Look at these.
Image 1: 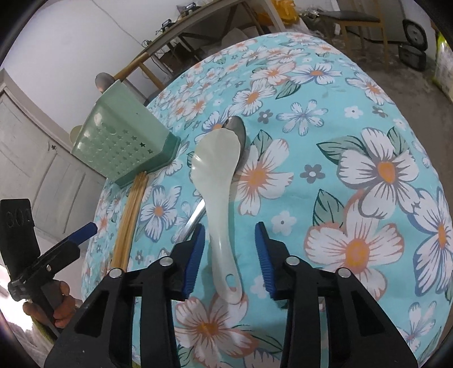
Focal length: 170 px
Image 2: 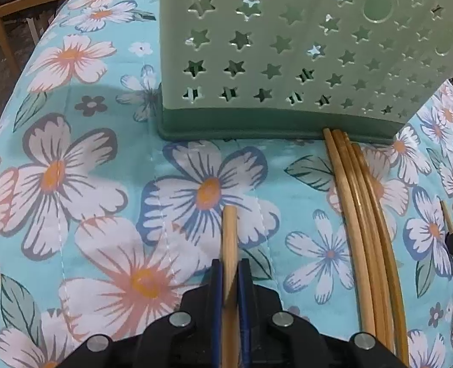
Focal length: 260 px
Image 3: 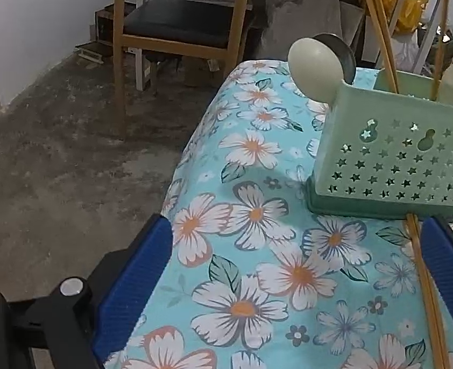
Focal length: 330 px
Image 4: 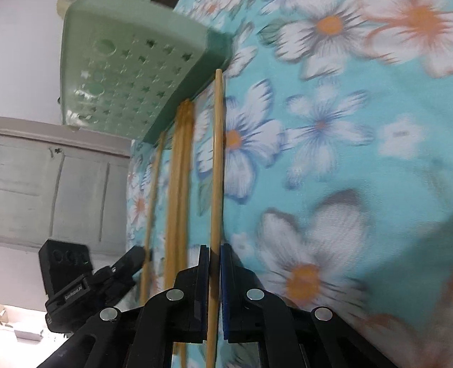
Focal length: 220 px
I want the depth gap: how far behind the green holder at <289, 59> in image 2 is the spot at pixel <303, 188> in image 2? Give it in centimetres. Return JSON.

{"answer_cm": 2.8}

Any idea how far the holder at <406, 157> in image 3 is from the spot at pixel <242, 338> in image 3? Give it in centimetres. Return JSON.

{"answer_cm": 21.3}

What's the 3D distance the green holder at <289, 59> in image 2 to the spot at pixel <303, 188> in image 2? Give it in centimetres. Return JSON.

{"answer_cm": 6.8}

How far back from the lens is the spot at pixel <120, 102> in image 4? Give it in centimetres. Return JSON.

{"answer_cm": 21.1}

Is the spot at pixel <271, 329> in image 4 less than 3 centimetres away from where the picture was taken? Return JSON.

{"answer": false}

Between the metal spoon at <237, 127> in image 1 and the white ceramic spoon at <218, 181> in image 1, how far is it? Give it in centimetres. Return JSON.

{"answer_cm": 5.7}

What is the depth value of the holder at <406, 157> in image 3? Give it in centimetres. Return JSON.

{"answer_cm": 27.4}

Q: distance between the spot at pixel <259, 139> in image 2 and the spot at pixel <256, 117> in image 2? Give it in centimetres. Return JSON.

{"answer_cm": 1.4}

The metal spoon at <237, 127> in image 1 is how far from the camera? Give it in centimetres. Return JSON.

{"answer_cm": 16.6}

